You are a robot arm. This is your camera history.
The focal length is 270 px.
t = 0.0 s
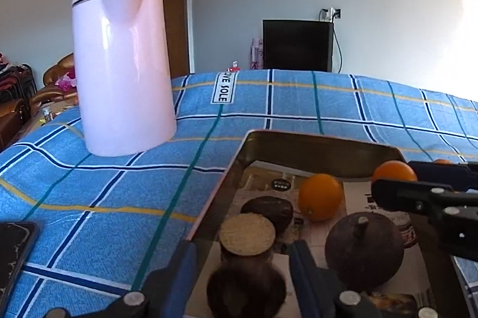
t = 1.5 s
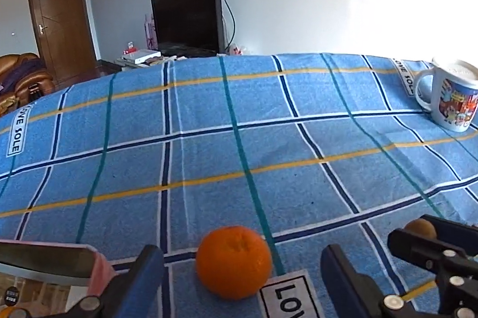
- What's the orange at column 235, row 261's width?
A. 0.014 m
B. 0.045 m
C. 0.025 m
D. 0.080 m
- B. 0.045 m
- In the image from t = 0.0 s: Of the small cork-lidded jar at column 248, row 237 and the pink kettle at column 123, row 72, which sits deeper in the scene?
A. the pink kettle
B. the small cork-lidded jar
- A. the pink kettle
